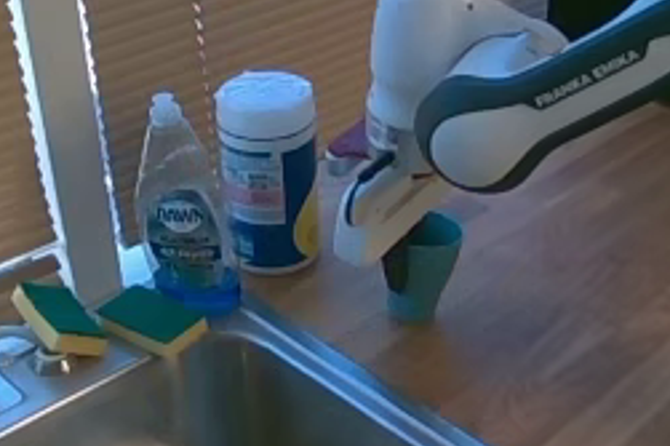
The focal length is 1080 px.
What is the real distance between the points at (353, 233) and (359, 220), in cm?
1.6
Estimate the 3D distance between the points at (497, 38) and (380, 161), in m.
0.15
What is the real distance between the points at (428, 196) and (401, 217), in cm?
4.8
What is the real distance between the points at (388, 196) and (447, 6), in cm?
18.1
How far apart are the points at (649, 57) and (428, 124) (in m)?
0.18
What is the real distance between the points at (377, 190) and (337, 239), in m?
0.06
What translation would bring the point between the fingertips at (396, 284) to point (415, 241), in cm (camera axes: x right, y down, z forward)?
1.7, -4.5, -3.5
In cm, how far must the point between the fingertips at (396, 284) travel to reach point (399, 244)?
7.6
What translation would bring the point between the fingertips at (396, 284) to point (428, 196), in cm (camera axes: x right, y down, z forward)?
2.8, -9.0, -7.1
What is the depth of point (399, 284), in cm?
109.2
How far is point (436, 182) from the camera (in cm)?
104.2
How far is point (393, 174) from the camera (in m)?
0.97
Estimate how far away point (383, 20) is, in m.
0.90
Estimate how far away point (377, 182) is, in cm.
95.9
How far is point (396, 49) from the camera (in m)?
0.90
